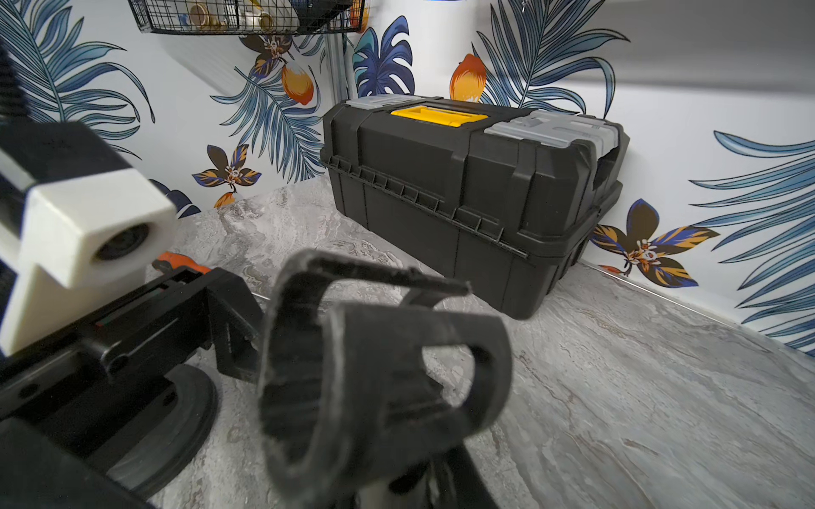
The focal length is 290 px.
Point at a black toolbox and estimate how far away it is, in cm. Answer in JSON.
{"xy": [493, 204], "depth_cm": 29.4}
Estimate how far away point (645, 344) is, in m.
0.313
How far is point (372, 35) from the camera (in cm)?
62.4
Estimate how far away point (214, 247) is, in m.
0.485
